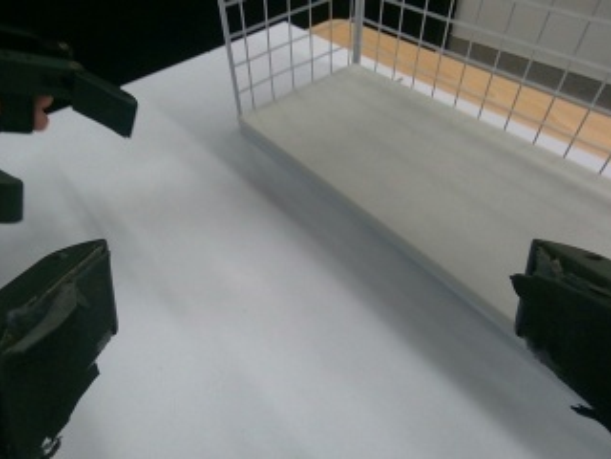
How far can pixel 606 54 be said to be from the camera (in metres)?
1.45

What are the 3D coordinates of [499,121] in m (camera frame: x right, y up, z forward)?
(0.170, 0.095, 0.376)

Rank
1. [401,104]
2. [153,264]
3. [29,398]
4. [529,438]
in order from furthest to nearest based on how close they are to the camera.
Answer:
[401,104]
[153,264]
[529,438]
[29,398]

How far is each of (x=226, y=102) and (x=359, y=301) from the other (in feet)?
0.91

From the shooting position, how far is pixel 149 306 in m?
0.27

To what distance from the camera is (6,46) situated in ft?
0.71

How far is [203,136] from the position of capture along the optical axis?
1.312 ft

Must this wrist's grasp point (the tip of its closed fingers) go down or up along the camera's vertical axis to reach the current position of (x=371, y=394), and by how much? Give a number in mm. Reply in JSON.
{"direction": "down", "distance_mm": 84}

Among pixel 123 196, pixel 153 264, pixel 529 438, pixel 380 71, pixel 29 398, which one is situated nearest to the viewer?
pixel 29 398

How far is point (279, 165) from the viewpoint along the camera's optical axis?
365 mm

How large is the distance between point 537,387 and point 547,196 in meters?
0.14

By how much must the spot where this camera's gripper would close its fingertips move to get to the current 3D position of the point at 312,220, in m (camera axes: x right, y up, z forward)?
(0.003, 0.013, 0.206)

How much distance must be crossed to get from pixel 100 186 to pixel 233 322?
0.625 feet

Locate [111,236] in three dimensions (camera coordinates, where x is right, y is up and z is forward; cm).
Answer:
(-15.2, -0.5, 31.5)

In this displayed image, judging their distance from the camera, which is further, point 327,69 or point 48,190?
point 327,69

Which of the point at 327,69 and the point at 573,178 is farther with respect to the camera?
the point at 327,69

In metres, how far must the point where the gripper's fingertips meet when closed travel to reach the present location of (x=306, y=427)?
0.14

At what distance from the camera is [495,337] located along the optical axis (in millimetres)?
250

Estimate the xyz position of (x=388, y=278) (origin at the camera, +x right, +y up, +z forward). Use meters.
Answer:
(0.055, -0.032, 0.281)

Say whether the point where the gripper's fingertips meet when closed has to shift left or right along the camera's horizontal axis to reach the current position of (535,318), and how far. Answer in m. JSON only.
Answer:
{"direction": "right", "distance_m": 0.045}

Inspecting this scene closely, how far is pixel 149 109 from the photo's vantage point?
1.436 ft

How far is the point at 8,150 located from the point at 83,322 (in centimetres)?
42.1

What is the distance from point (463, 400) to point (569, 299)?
172mm

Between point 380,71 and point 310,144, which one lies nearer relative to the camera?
point 310,144

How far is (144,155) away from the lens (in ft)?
1.25

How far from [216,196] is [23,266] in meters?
0.15

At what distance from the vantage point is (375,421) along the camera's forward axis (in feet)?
0.72
